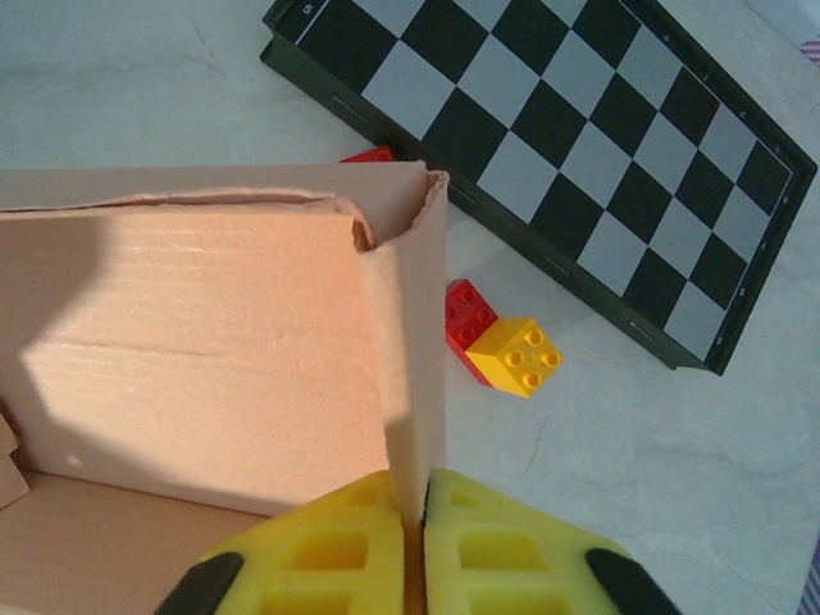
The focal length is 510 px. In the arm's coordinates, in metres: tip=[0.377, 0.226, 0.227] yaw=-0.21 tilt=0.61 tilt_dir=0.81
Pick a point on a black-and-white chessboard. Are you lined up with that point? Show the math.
Black-and-white chessboard: at (563, 154)
Spot straight below the gripper: (354, 449)
Offset right in the image ≈ 0.158 m
Offset up in the image ≈ 0.138 m
Image right, in the arm's axes = (cos(yaw), sin(yaw)) = (cos(-0.21), sin(-0.21)) = (0.978, -0.208)
Image up, in the arm's axes = (-sin(yaw), cos(yaw)) = (0.208, 0.978)
Move = offset right * image right + offset up * image up = 0.158 * (0.978, -0.208) + 0.138 * (0.208, 0.978) = (0.183, 0.102) m
New position = tip + move = (0.377, 0.226) + (0.183, 0.102) = (0.560, 0.328) m
Length of the move = sqrt(0.183^2 + 0.102^2) = 0.210 m
Lined up (within 0.02 m)? 0.210 >= 0.02, so no
